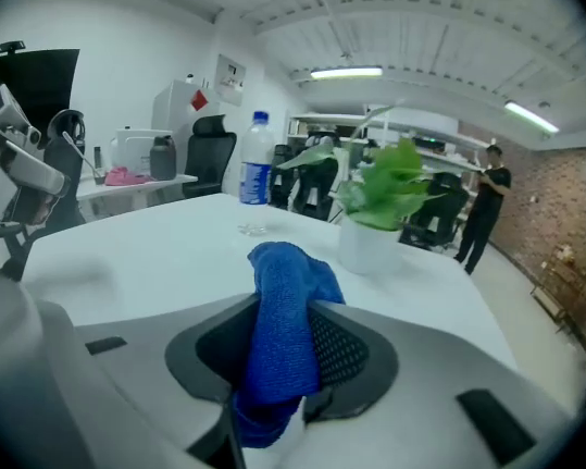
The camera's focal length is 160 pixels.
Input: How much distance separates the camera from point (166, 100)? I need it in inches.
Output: 34.7in
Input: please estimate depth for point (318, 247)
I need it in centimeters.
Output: 32.0cm
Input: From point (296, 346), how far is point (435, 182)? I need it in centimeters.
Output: 206.5cm
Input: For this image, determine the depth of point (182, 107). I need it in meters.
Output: 0.966m
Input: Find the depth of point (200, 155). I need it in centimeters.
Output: 111.0cm
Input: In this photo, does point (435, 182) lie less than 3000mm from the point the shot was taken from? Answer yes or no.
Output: yes
